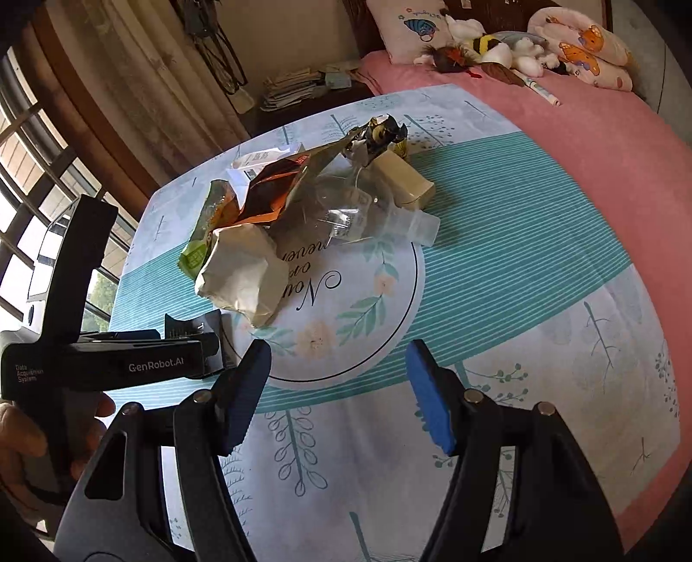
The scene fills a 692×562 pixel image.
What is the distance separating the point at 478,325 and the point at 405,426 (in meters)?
0.09

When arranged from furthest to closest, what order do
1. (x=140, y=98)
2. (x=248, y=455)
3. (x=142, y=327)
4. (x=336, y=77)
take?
(x=336, y=77)
(x=140, y=98)
(x=142, y=327)
(x=248, y=455)

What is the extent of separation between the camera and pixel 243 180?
0.36 metres

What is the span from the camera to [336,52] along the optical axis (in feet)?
3.32

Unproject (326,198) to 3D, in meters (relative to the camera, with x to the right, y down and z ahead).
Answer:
(-0.011, -0.063, 0.231)

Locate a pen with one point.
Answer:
(540,88)

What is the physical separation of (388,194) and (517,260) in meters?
0.13

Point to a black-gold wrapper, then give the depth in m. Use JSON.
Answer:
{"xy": [380, 134], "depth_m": 0.251}

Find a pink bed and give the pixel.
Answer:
[584,151]

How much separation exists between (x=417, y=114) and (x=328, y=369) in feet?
1.21

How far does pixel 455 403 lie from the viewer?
0.07 metres

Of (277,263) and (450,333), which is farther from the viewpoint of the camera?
(277,263)

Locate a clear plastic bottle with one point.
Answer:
(367, 212)

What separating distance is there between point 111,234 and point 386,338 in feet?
2.65

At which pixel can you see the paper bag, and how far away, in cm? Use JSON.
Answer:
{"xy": [242, 272], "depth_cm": 21.0}

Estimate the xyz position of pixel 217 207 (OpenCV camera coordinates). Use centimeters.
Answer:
(-11.9, -6.1, 23.7)

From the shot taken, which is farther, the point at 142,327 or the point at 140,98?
the point at 140,98

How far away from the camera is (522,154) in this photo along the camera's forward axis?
0.822 ft

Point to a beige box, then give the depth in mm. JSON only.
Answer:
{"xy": [406, 181], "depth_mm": 217}

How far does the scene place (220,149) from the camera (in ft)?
2.81

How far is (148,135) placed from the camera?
0.61 m

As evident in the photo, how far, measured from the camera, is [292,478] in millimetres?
148

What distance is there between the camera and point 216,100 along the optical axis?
2.501ft
